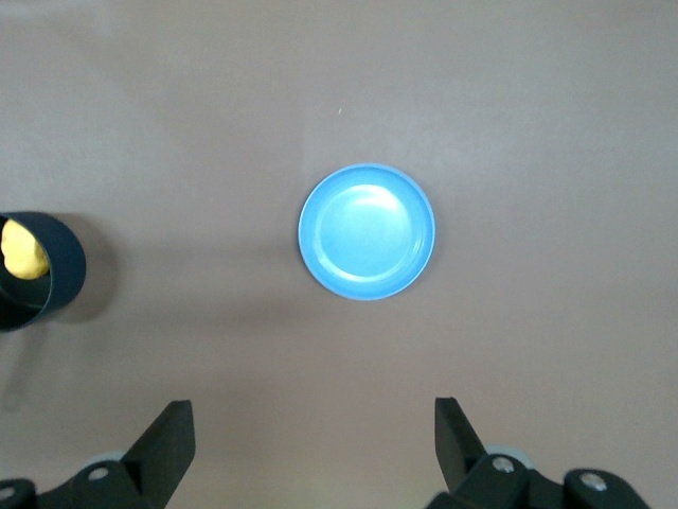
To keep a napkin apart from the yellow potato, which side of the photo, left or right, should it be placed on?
Right
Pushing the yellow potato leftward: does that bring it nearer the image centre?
No
